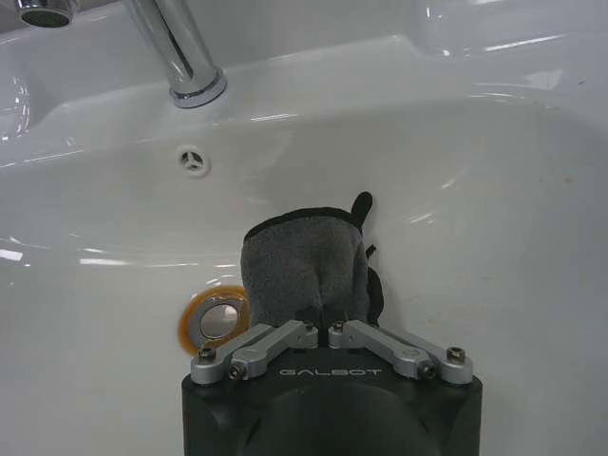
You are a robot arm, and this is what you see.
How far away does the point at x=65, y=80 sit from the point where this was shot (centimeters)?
Its depth is about 36.5 centimeters.
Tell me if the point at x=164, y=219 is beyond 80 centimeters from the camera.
no
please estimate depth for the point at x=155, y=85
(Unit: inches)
That's 13.9 inches.
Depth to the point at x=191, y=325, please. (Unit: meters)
Looks like 0.322 meters.
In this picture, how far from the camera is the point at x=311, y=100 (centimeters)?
It's roughly 27.7 centimeters from the lens.
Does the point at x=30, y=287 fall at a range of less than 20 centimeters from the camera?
no
